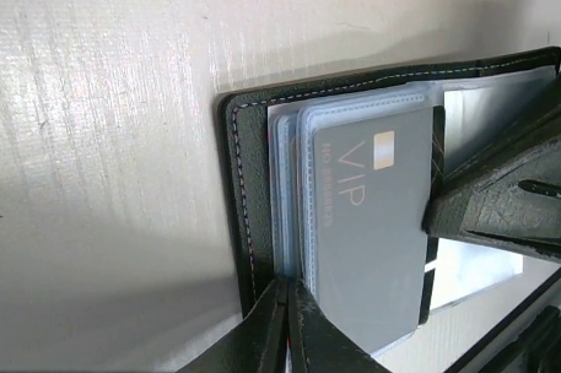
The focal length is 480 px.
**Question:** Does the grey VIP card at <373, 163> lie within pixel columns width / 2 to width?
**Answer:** yes

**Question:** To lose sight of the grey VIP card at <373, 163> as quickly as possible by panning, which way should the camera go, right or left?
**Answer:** left

